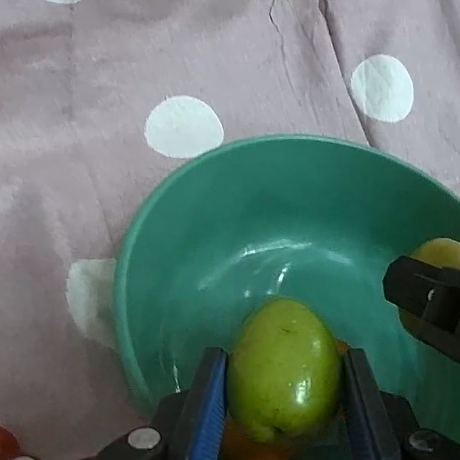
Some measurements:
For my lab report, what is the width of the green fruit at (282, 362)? approximately 2.9 cm
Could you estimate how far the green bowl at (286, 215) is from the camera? approximately 25.1 cm
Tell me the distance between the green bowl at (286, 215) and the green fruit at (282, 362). approximately 15.8 cm
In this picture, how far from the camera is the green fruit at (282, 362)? approximately 10.1 cm
